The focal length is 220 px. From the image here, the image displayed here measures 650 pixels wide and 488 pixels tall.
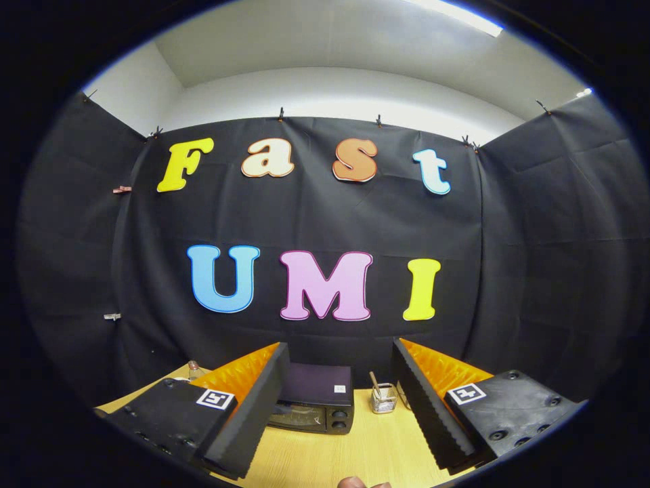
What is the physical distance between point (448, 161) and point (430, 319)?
84.0cm

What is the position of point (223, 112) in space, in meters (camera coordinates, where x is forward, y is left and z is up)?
(0.852, 0.555, 0.795)

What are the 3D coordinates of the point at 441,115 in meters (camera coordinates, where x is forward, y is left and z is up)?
(0.915, -0.661, 0.873)

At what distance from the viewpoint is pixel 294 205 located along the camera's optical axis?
801 millimetres

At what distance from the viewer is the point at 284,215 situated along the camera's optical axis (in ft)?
2.620

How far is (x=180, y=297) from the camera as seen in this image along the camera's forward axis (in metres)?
0.756

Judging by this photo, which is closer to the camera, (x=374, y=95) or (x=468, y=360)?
(x=468, y=360)

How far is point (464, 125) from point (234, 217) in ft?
4.522

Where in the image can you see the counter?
(368, 447)

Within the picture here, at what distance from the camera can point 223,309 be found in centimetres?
76.3

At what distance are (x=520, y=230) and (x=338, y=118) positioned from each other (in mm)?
998

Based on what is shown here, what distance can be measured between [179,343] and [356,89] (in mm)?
1730

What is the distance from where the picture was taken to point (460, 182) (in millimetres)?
847

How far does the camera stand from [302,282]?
0.777 metres

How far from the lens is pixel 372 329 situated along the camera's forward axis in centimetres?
76.9

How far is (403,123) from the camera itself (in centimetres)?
88.8
